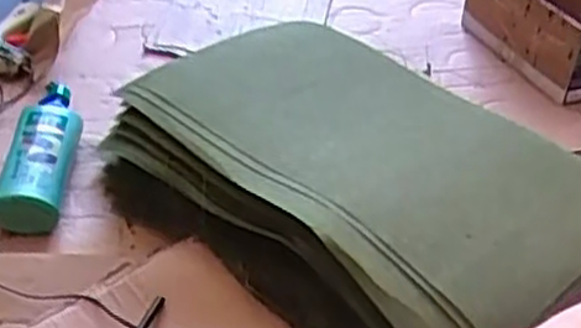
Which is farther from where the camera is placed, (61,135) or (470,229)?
(61,135)

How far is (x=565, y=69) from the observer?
1321 millimetres

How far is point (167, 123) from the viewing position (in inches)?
41.14

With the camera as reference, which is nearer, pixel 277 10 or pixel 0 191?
pixel 0 191

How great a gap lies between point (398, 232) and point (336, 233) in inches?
2.51

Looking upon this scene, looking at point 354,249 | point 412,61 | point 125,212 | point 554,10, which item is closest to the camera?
point 354,249

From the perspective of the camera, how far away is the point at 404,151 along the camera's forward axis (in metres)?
0.989

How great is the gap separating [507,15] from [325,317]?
2.260 feet

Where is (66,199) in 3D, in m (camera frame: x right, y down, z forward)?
(-0.284, 0.046, 1.102)

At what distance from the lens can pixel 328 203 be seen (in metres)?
0.908

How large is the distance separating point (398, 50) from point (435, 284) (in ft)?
2.269

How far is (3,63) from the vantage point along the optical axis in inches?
52.09

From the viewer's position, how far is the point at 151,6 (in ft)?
4.988

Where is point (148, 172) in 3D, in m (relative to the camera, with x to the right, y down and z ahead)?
(-0.173, 0.011, 1.060)

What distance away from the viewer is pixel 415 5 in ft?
5.108

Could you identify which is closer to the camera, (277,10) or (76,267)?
(76,267)

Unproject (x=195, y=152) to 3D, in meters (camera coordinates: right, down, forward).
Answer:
(-0.110, -0.013, 1.009)

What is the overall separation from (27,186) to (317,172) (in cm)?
37.0

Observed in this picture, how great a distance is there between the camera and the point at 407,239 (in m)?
0.876

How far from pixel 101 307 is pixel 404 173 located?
373 millimetres

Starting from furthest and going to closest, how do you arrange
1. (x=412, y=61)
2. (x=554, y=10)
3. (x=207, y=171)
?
(x=412, y=61)
(x=554, y=10)
(x=207, y=171)

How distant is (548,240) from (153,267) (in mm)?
450

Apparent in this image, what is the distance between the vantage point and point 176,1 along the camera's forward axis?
153.5 cm
